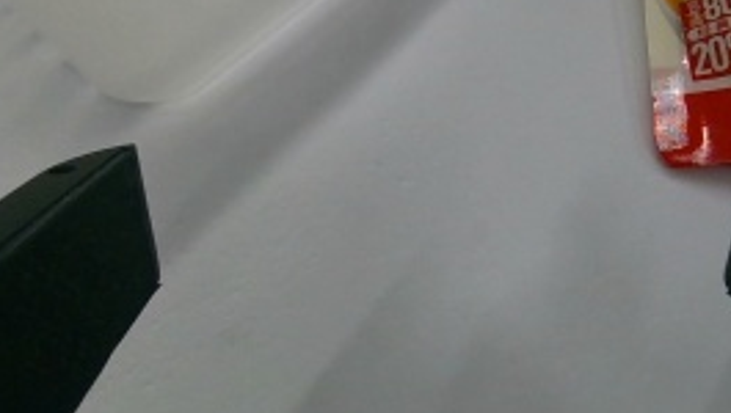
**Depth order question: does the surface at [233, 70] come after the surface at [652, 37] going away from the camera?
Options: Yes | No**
Yes

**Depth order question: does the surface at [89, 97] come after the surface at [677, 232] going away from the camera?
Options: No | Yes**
Yes

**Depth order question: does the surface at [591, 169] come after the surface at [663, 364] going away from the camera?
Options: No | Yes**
Yes

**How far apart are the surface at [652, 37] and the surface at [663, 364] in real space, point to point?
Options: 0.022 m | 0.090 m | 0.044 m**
0.090 m

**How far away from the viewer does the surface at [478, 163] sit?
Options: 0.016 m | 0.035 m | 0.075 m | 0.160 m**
0.160 m

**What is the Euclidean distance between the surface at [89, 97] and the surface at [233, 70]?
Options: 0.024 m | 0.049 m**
0.049 m

